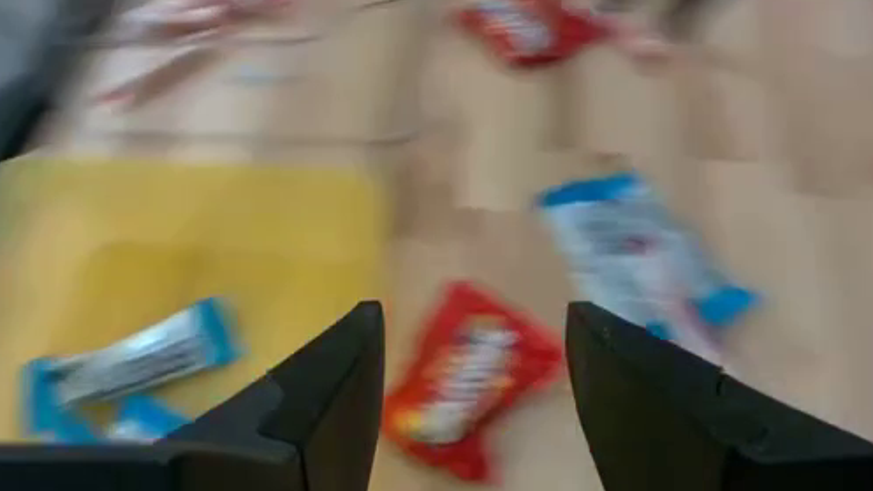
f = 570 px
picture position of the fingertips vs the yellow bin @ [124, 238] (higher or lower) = Lower.
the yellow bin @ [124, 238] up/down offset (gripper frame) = 0.056 m down.
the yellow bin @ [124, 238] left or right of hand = Left.
